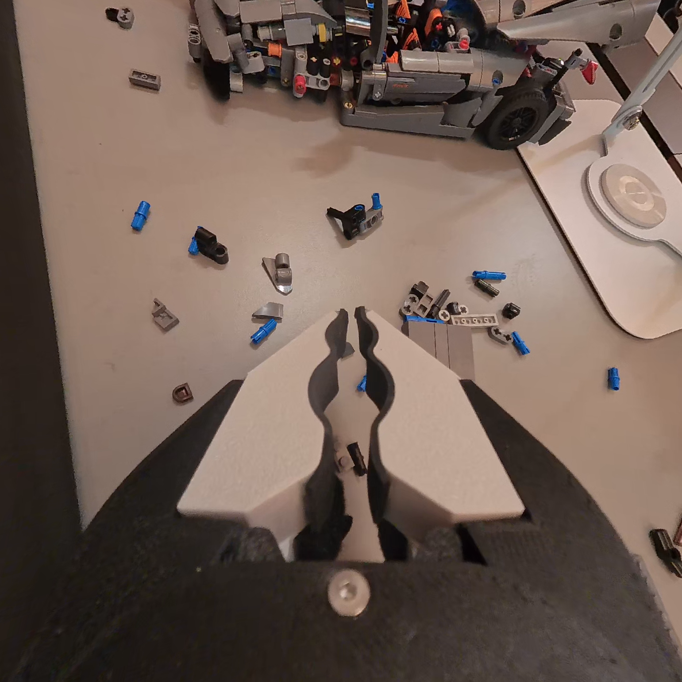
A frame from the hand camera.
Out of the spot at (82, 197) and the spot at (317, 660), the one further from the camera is the spot at (82, 197).
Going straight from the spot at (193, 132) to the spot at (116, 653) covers 0.252 m.
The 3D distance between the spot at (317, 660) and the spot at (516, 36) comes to 0.303 m.
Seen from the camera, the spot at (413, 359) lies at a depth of 0.102 m.
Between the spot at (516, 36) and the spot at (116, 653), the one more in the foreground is the spot at (116, 653).
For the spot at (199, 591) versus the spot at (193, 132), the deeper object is the spot at (193, 132).
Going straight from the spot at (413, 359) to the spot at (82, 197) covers 0.198 m.
